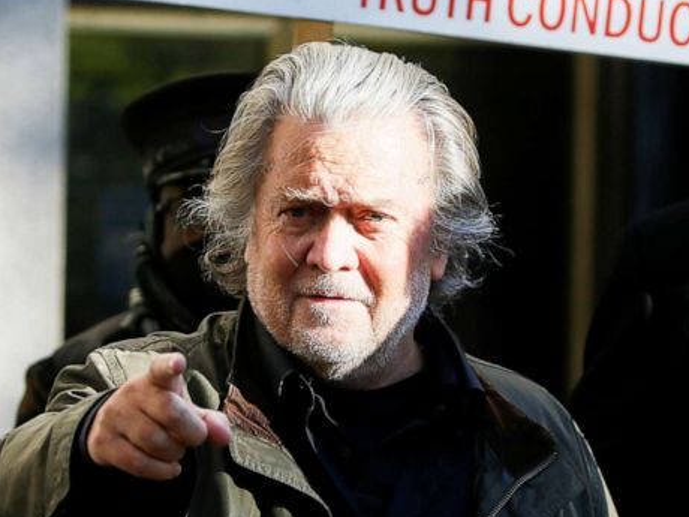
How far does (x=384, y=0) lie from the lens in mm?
7822

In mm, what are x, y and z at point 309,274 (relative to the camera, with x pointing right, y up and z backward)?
(-47, -22, -5984)

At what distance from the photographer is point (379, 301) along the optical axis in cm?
604

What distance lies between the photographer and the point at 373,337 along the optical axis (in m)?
6.02

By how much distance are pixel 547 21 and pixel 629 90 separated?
7837 mm

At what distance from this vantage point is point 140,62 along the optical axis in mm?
14655

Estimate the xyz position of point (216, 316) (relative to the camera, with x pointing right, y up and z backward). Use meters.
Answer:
(-0.18, -0.08, -6.43)

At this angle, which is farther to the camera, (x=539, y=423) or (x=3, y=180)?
(x=3, y=180)

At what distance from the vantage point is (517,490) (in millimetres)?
6035

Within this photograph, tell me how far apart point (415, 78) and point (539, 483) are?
24.8 inches

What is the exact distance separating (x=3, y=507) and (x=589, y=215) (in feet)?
35.9

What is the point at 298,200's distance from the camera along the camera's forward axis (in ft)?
19.9

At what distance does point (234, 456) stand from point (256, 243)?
0.52 meters

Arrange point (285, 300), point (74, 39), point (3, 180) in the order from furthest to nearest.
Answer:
point (74, 39) > point (3, 180) > point (285, 300)

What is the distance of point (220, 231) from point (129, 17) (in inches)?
322

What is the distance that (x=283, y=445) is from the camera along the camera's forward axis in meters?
5.91

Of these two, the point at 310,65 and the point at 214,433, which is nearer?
the point at 214,433

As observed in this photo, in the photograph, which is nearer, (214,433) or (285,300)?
(214,433)

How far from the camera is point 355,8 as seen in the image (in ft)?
25.5

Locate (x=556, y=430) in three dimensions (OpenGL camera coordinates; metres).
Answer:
(0.30, -0.24, -6.33)

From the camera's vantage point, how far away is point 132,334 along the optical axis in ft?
31.0

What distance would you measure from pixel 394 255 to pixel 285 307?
196mm

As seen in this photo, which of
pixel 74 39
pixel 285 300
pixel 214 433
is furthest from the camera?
pixel 74 39
